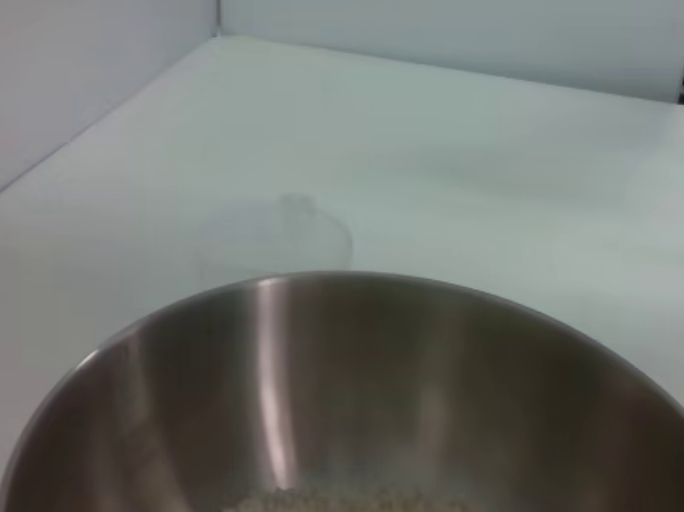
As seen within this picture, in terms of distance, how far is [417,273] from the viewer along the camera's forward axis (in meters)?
0.537

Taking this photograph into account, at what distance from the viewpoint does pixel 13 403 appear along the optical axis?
433 millimetres

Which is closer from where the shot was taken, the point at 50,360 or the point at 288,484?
the point at 288,484

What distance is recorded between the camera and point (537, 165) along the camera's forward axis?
65.7 centimetres

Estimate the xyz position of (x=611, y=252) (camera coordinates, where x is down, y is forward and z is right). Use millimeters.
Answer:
(-2, 566, 157)

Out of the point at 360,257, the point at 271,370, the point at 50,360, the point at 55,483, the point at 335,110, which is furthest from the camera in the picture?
the point at 335,110

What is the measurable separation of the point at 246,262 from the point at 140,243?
0.212 ft

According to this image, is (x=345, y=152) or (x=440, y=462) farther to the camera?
(x=345, y=152)

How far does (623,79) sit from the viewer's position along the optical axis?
764 millimetres

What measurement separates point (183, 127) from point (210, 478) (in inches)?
14.29

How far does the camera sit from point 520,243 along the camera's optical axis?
56.9 centimetres

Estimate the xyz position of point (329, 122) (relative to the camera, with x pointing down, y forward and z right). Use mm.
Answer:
(-98, 697, -9)

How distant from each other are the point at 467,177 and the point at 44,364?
12.10 inches

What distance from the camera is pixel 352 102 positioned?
731 mm

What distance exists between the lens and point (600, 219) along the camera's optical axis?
1.960 feet

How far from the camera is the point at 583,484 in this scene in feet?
1.188

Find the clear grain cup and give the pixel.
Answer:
(276, 252)

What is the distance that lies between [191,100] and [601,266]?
33.5cm
